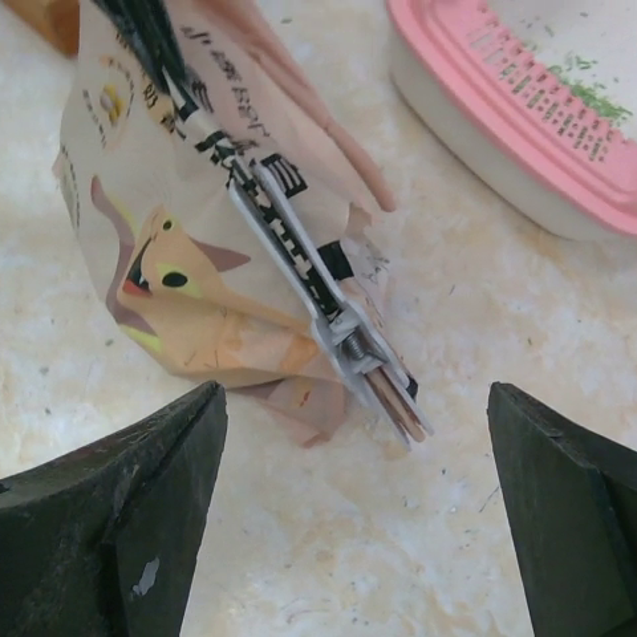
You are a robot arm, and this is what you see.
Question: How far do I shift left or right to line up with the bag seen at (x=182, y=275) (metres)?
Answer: 0.078 metres left

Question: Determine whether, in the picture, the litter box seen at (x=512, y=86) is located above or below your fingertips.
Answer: above

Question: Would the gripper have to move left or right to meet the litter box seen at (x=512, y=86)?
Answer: right

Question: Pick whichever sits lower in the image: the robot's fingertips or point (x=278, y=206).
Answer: the robot's fingertips

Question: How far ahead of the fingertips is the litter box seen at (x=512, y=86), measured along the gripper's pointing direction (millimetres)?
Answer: 248 millimetres

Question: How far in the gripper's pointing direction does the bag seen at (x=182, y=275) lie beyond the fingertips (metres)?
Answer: 0.076 metres

